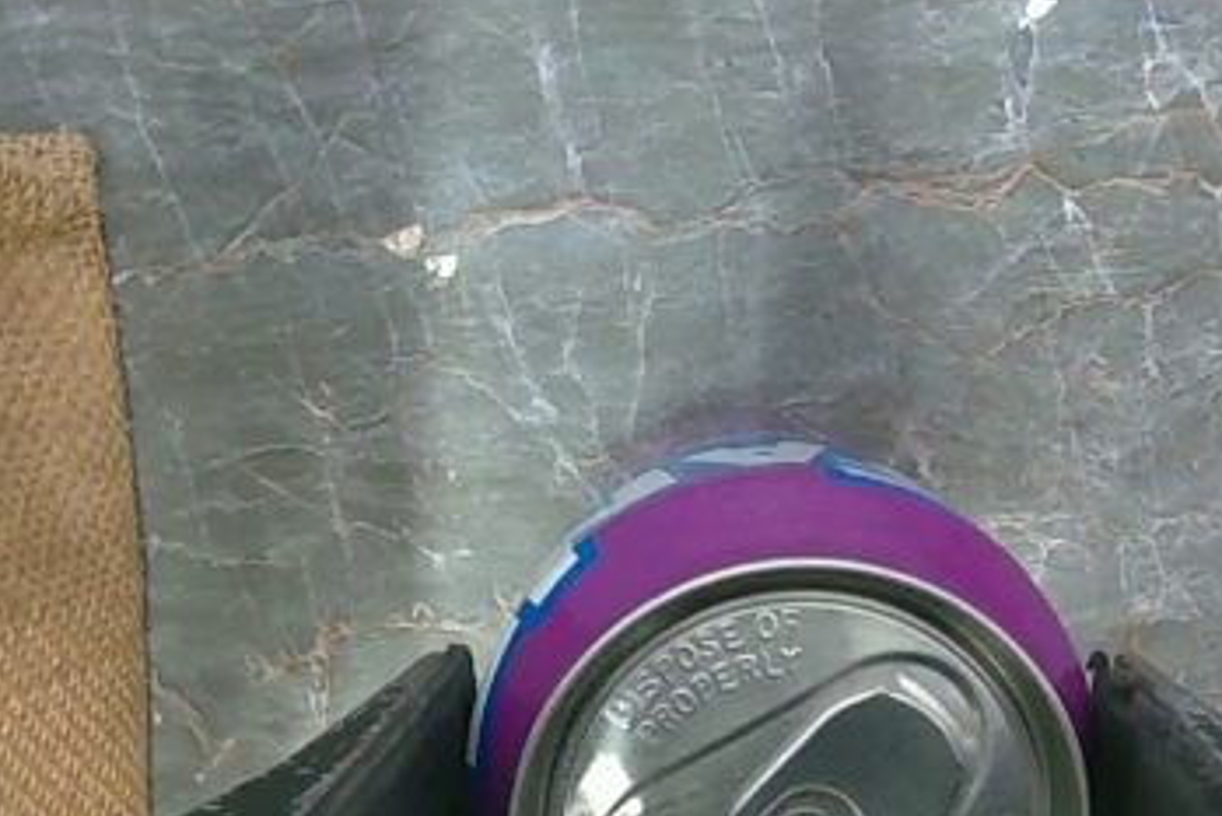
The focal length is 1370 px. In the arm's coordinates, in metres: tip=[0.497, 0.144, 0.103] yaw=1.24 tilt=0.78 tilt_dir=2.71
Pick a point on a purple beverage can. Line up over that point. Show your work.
Purple beverage can: pixel (779, 744)
Going straight down, the gripper lands at: (788, 701)
Gap right in the picture ≈ -0.003 m
Gap up in the picture ≈ 0.001 m
Picture right, in the arm's axes = (cos(yaw), sin(yaw)) = (cos(1.24), sin(1.24)) = (0.325, 0.946)
Picture up, in the arm's axes = (-sin(yaw), cos(yaw)) = (-0.946, 0.325)
Move = gap right × picture right + gap up × picture up = -0.003 × (0.325, 0.946) + 0.001 × (-0.946, 0.325) = (-0.002, -0.003) m
New position = tip + move = (0.497, 0.144) + (-0.002, -0.003) = (0.495, 0.141) m
Distance to move = √((-0.002)² + (-0.003)²) = 0.004 m
Lined up already (within 0.02 m)? 0.004 < 0.02, so yes
